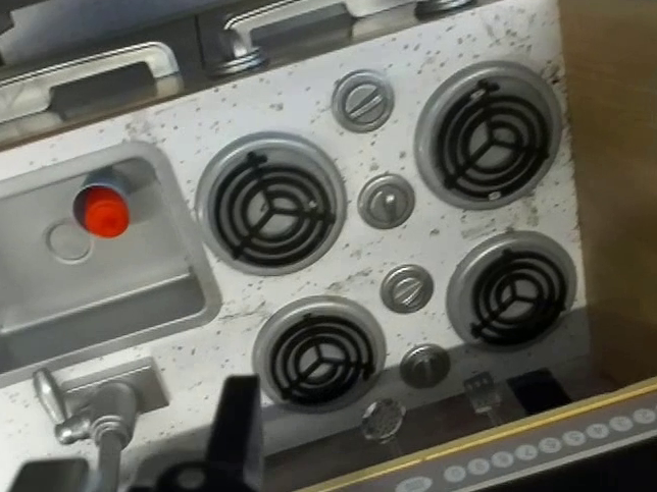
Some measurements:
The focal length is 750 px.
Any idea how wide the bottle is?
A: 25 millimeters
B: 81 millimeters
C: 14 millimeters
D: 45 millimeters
D
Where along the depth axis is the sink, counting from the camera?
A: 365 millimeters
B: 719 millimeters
B
